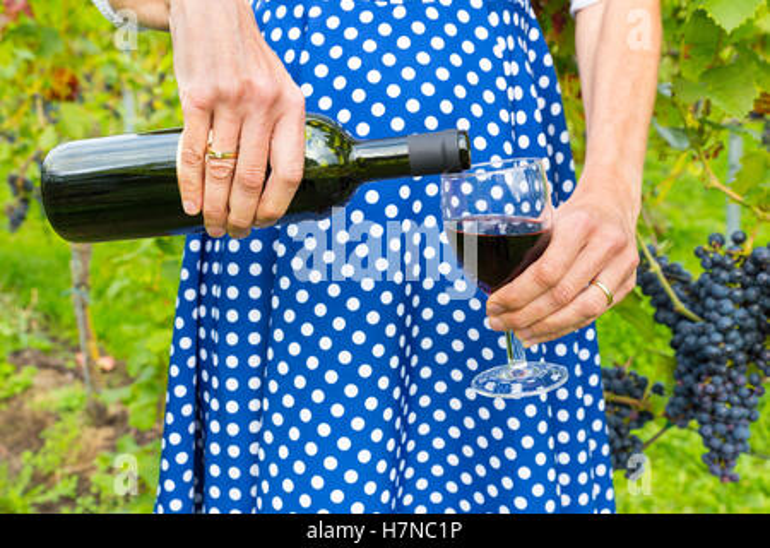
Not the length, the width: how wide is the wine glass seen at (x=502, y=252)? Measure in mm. The breadth of the wine glass seen at (x=502, y=252) is about 61 millimeters.
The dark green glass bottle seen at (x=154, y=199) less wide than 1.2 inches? No.
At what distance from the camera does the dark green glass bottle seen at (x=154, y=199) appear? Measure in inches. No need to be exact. In camera coordinates, the dark green glass bottle seen at (x=154, y=199) has a depth of 31 inches.
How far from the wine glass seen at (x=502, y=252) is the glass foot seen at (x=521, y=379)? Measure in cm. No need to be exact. The 3D distance between the glass foot seen at (x=521, y=379) and the wine glass seen at (x=502, y=252) comes to 9 centimeters.
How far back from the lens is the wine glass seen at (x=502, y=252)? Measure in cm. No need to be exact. From where the picture was taken, the wine glass seen at (x=502, y=252) is about 79 centimeters away.
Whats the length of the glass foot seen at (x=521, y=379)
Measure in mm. At its longest, the glass foot seen at (x=521, y=379) measures roughly 68 millimeters.
